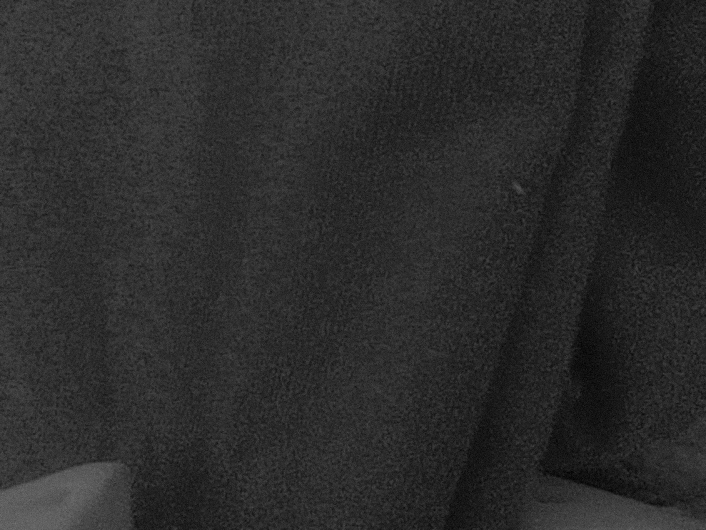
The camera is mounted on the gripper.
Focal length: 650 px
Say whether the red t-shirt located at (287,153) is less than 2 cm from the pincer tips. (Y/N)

N

